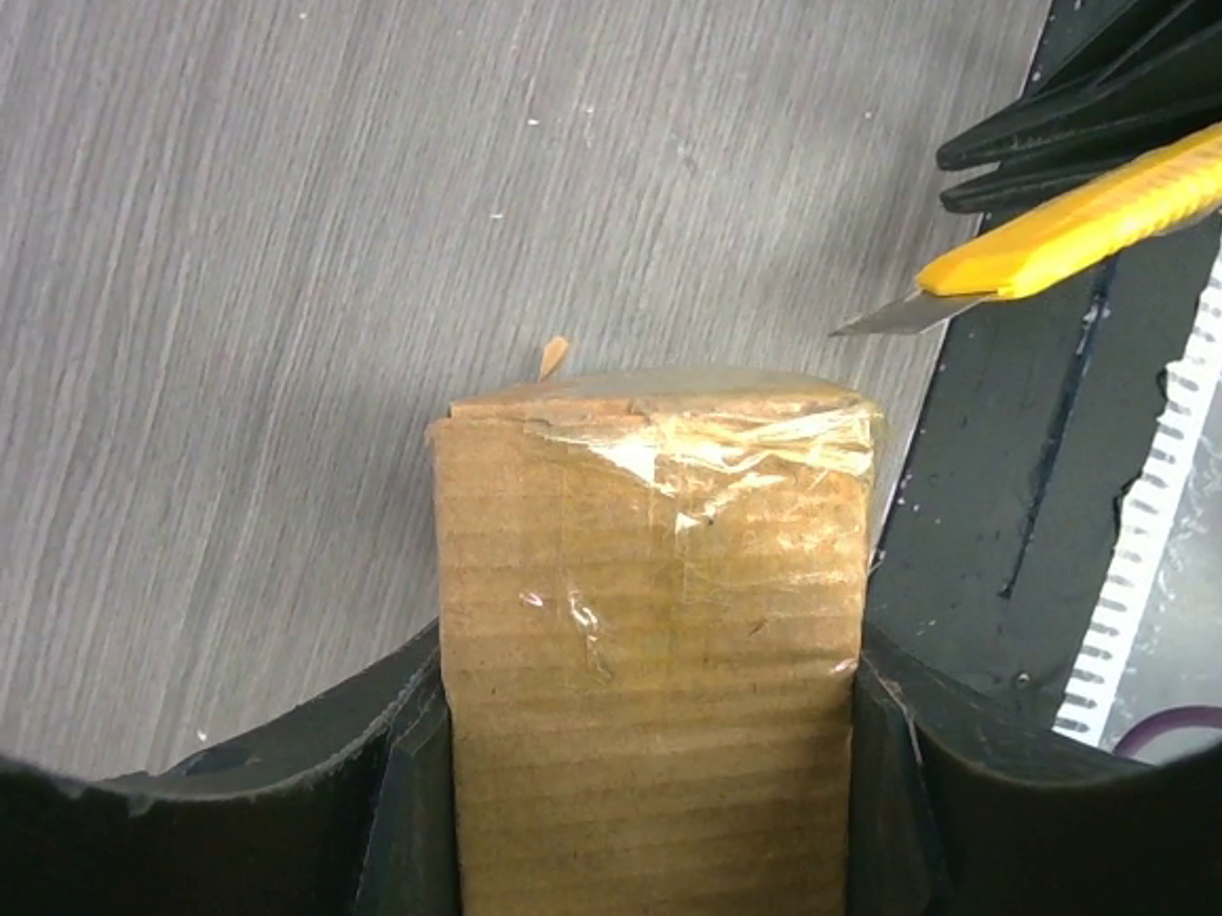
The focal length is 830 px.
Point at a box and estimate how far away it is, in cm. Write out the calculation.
Position in the image: (655, 566)
Edge pixels: (446, 689), (851, 689)
Size in the image = 851 - 446 = 405 px
Real size ≈ 4.7 cm
Distance from the camera = focal length * real size / size in the image = 830 * 4.7 / 405 = 9.6 cm
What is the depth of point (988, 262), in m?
0.15
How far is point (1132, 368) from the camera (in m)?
0.34
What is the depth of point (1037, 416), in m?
0.34
